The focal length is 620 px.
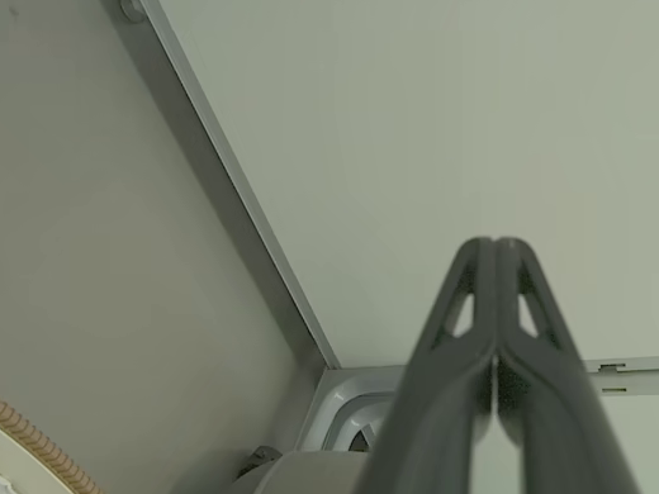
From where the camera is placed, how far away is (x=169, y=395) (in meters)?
0.745

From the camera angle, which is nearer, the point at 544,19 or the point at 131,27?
the point at 544,19

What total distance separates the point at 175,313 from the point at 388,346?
0.926 feet

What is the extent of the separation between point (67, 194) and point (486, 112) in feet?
1.355

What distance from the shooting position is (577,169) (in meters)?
0.620

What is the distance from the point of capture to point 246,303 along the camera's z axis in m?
0.886

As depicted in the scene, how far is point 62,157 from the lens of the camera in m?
0.649

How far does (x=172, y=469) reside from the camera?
2.425 feet

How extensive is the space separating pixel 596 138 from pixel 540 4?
0.151 metres

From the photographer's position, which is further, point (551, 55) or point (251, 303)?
point (251, 303)

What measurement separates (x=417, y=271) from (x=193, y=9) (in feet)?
1.257

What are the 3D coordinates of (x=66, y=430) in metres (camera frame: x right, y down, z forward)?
(-0.233, 0.166, 0.628)

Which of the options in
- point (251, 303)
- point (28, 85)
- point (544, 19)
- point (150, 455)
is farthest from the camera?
point (251, 303)

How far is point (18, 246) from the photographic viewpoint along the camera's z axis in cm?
60.3

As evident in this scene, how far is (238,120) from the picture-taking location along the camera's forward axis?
2.362ft

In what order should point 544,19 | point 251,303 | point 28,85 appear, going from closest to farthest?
point 544,19
point 28,85
point 251,303

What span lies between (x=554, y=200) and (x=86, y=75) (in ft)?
1.647

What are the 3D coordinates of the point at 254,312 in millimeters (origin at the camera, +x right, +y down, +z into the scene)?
(-98, 89, 900)

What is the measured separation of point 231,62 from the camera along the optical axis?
26.63 inches

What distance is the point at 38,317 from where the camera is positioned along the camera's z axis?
613 mm

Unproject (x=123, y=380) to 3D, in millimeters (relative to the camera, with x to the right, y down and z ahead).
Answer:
(-203, 135, 691)

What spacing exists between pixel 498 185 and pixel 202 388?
1.405 ft

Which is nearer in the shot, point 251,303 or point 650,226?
point 650,226
